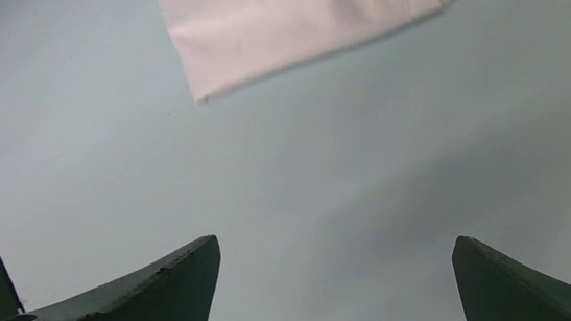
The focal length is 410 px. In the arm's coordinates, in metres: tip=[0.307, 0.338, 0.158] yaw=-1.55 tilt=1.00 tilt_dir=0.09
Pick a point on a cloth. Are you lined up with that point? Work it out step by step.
Cloth: at (252, 9)
Where the gripper would land, going straight down: (360, 243)
Offset right in the image ≈ -0.077 m
Offset up in the image ≈ 0.174 m
Image right, in the arm's axes = (cos(yaw), sin(yaw)) = (cos(-1.55), sin(-1.55)) = (0.021, -1.000)
Image up, in the arm's axes = (-sin(yaw), cos(yaw)) = (1.000, 0.021)
Move = offset right × image right + offset up × image up = -0.077 × (0.021, -1.000) + 0.174 × (1.000, 0.021) = (0.172, 0.081) m
Target = tip + move = (0.307, 0.338) + (0.172, 0.081) = (0.479, 0.419) m
Distance to move = √(0.172² + 0.081²) = 0.190 m
Lined up (within 0.02 m)? 0.190 ≥ 0.02, so no
